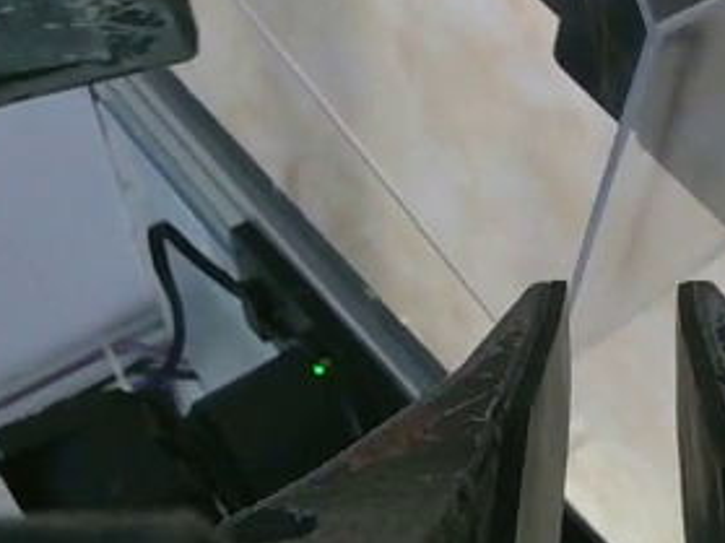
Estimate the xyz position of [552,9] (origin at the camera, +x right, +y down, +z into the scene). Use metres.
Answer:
(0.041, -0.058, 0.245)

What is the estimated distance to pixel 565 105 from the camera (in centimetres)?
27.3

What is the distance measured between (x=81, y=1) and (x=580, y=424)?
0.764 ft

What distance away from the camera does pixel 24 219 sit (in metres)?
0.80

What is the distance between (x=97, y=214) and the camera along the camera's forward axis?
0.83 m

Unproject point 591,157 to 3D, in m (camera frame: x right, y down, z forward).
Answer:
(0.056, -0.028, 0.272)

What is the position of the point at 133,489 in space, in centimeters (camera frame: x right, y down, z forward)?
(-8.3, 8.2, 47.9)

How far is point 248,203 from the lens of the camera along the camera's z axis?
0.56 meters

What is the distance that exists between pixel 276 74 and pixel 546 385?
0.35m

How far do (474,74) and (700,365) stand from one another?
0.683 ft

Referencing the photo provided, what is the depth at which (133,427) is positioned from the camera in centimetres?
49.7

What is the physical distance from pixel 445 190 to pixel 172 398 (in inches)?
8.59

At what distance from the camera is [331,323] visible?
52.1 centimetres

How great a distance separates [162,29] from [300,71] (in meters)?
0.25

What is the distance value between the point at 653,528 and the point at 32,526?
1.102ft

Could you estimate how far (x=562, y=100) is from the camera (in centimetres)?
27.2

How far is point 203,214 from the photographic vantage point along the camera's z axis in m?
0.64

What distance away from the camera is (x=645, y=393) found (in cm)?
30.7
